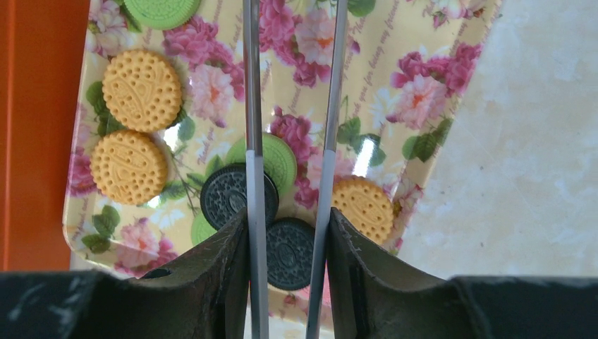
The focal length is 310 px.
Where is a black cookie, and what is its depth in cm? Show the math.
Position in the image: (289, 233)
Endpoints: (290, 217), (290, 290)
Span in pixels = 290 - 217 = 73 px
Actual span ≈ 4.7 cm
Distance = focal length · actual span / span in pixels = 310 · 4.7 / 73 = 20.0 cm
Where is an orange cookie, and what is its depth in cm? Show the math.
Position in the image: (130, 169)
Endpoints: (91, 167), (166, 167)
Span in pixels = 166 - 91 = 75 px
Actual span ≈ 4.9 cm
Distance = focal length · actual span / span in pixels = 310 · 4.9 / 75 = 20.3 cm
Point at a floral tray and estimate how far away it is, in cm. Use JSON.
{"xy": [416, 38], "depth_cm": 17.6}
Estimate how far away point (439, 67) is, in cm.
17.9
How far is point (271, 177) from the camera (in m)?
0.190
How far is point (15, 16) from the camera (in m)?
0.138
